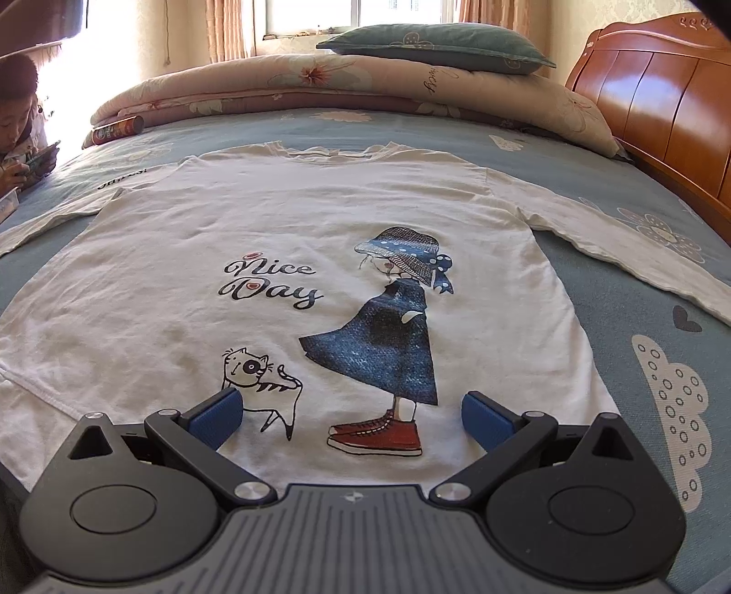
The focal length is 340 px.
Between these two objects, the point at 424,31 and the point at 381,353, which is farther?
the point at 424,31

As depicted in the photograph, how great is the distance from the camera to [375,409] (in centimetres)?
14.8

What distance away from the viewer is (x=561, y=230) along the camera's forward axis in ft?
0.891

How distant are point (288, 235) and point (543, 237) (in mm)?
228

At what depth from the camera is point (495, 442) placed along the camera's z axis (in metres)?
0.102

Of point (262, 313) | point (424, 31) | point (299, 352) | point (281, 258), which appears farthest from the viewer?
point (424, 31)

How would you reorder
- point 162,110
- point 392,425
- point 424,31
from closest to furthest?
point 392,425 < point 424,31 < point 162,110

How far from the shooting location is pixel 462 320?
193mm

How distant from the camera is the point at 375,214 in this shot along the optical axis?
0.294m

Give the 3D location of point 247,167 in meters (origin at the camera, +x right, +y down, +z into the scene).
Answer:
(-0.145, -0.199, 0.416)

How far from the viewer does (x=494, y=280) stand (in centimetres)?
22.3

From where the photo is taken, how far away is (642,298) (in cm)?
21.2

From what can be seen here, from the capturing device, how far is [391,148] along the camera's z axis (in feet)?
1.478

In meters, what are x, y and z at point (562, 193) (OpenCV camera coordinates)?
(0.293, -0.170, 0.391)

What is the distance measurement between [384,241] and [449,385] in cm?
13.9

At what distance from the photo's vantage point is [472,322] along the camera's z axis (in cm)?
19.2

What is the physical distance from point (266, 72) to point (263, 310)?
0.963 metres

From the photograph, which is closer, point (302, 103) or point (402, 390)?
point (402, 390)

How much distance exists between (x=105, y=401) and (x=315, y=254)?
17.2cm

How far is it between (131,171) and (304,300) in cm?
51.2

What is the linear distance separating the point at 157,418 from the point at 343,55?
41.47 inches

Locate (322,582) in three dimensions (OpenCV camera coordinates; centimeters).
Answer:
(-0.4, 3.7, 3.6)

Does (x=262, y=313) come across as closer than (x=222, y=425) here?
No
